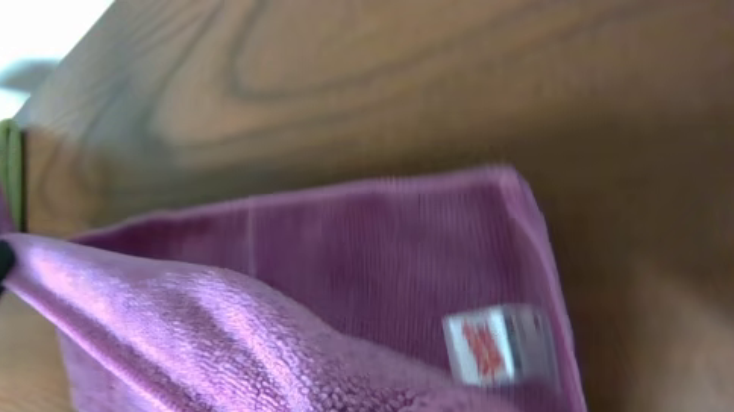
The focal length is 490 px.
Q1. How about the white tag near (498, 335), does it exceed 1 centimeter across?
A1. Yes.

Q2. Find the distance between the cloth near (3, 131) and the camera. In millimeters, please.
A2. That's 464 millimeters.

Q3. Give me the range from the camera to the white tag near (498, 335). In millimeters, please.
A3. Depth: 138 millimeters.

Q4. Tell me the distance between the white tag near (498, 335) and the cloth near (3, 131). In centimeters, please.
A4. roughly 50.1 centimeters

